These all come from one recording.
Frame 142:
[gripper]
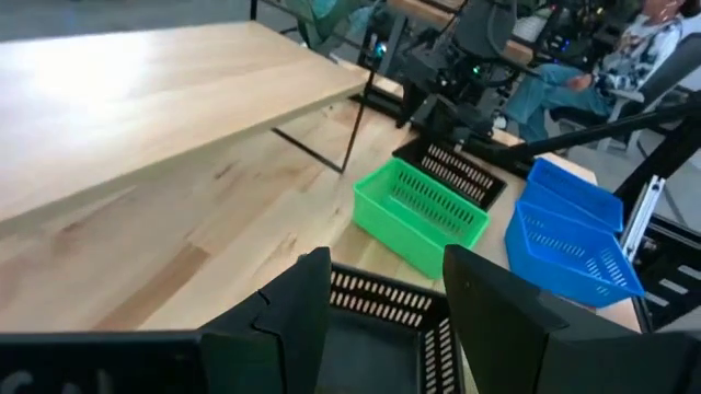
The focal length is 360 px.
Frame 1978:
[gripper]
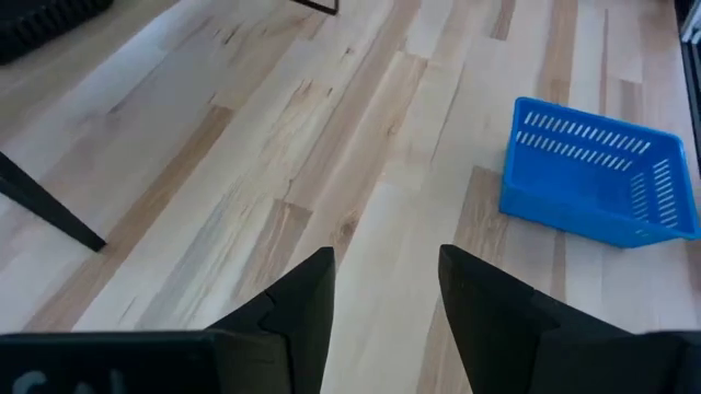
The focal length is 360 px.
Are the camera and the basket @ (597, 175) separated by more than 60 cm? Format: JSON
{"estimate": false}
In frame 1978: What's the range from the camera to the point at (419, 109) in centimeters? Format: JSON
{"estimate_cm": 41.6}
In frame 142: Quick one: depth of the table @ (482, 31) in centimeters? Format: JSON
{"estimate_cm": 41.8}
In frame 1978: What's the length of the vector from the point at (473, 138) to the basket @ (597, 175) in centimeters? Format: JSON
{"estimate_cm": 13.5}
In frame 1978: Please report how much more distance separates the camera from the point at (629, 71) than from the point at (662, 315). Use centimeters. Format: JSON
{"estimate_cm": 16.4}
